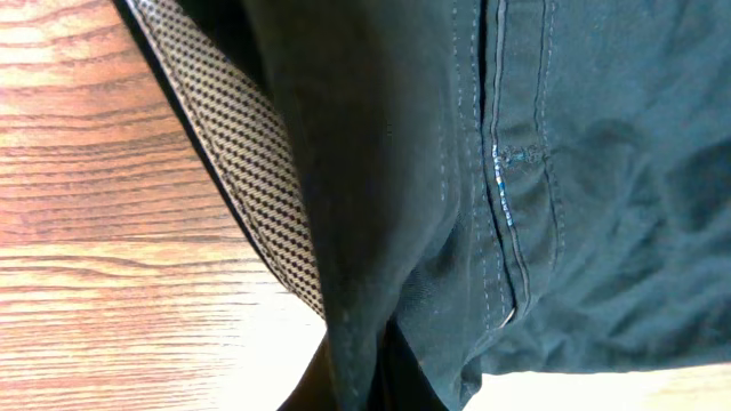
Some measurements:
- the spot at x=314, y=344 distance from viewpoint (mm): 189
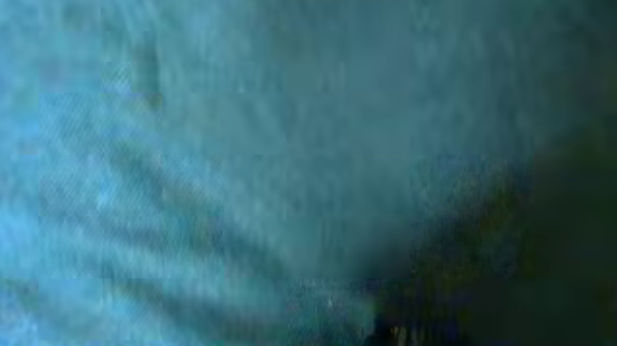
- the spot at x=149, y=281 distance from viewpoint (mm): 114
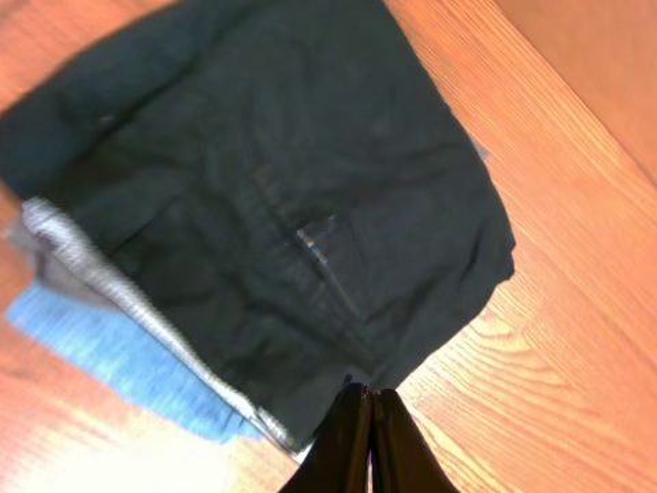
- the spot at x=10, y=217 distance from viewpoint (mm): 360
